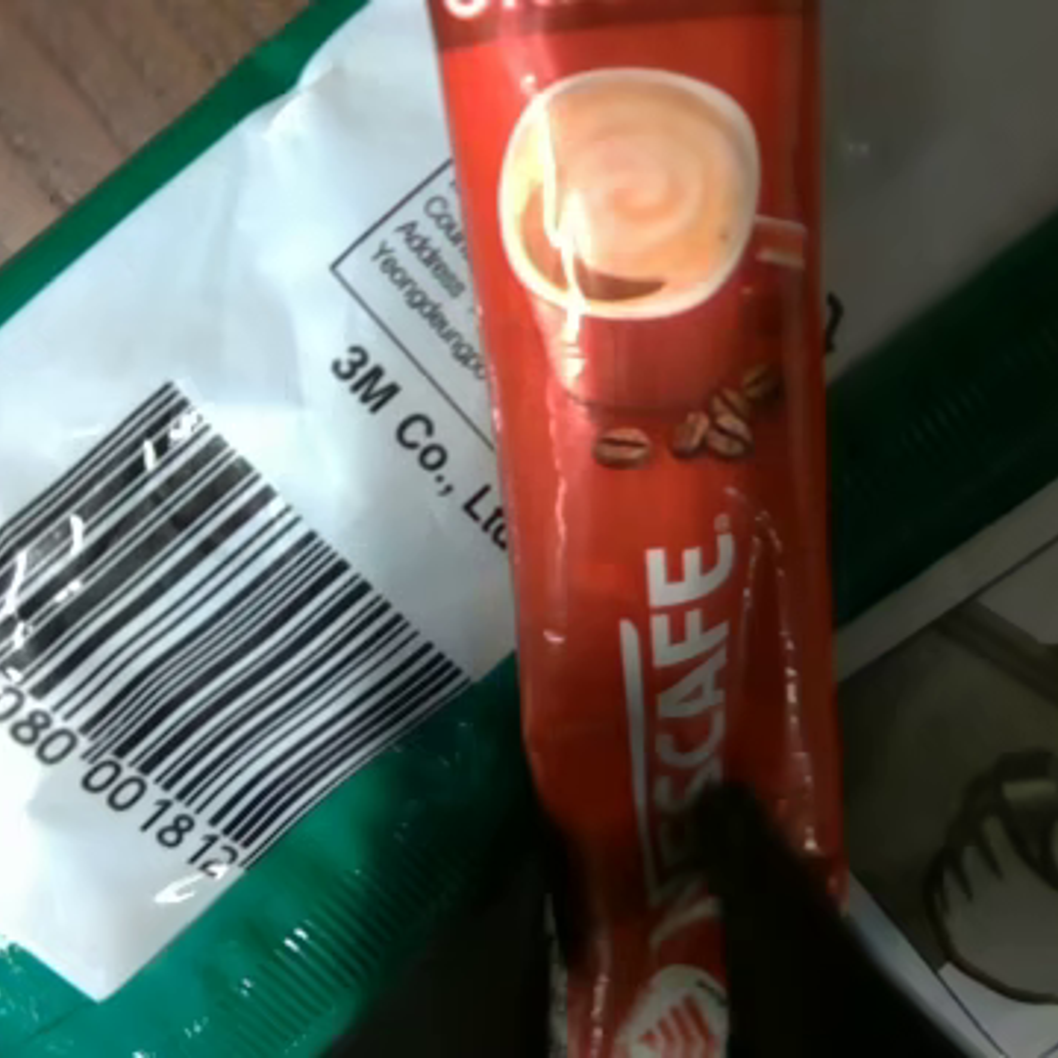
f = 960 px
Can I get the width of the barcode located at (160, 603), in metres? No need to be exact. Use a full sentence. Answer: The true width of the barcode located at (160, 603) is 0.03m.
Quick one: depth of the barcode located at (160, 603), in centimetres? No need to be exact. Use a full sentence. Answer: In this image, the depth of the barcode located at (160, 603) is roughly 8cm.
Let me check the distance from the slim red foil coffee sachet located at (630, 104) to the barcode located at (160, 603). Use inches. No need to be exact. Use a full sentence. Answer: The distance from the slim red foil coffee sachet located at (630, 104) to the barcode located at (160, 603) is 2in.
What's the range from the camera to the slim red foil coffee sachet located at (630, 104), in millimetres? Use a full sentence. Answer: The slim red foil coffee sachet located at (630, 104) sits 65mm from the camera.
